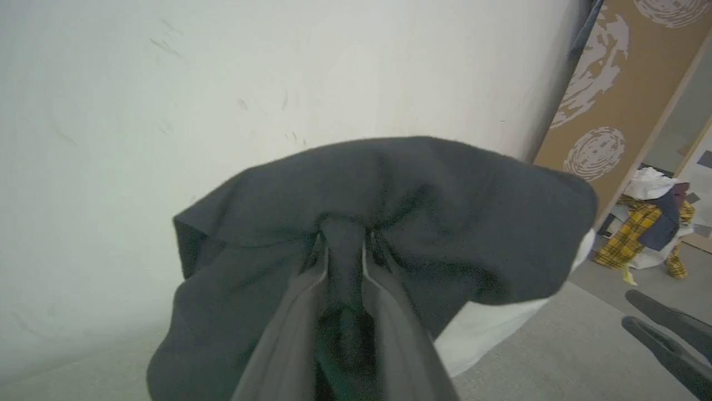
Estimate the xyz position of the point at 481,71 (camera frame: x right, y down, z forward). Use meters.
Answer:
(0.291, -0.280, 0.607)

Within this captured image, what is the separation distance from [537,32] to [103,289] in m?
1.01

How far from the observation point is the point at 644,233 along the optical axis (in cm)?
81.8

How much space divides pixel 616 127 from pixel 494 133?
0.27 metres

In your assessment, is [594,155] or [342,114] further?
[594,155]

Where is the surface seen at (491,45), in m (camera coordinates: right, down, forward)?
(0.302, -0.327, 0.583)

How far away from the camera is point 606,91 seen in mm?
604

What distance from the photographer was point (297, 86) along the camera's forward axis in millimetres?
398

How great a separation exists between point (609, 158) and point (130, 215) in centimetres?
97.0

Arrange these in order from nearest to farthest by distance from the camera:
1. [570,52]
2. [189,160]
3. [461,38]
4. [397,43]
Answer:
1. [189,160]
2. [397,43]
3. [461,38]
4. [570,52]

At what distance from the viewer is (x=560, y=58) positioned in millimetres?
765

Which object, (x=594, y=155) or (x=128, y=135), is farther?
(x=594, y=155)

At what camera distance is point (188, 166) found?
1.199ft

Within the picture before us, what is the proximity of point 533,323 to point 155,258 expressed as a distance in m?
0.59

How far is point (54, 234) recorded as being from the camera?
313mm

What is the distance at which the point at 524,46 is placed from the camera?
0.65 m

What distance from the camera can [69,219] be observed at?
12.41 inches

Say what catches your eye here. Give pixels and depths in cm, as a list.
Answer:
- brown patterned panel (612, 84): 59.1 cm
